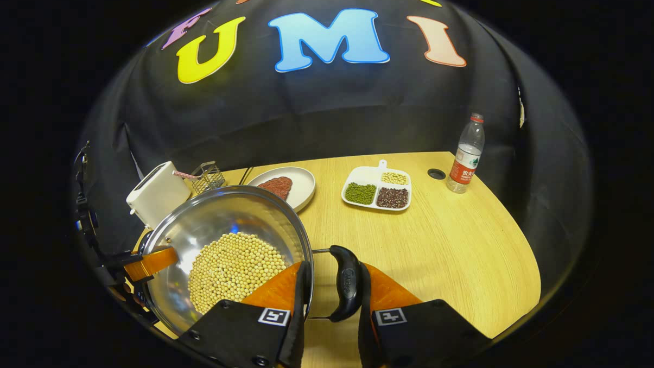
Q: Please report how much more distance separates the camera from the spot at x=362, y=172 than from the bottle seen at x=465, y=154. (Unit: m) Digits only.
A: 0.166
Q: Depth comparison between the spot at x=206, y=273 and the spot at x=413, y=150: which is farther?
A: spot at x=413, y=150
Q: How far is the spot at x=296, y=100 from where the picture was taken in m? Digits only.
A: 0.501
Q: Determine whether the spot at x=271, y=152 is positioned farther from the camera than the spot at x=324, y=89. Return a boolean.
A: true
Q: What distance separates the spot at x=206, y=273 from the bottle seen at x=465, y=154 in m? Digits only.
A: 0.547
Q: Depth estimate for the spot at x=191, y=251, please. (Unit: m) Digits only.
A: 0.199
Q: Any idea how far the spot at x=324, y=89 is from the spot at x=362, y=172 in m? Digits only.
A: 0.324
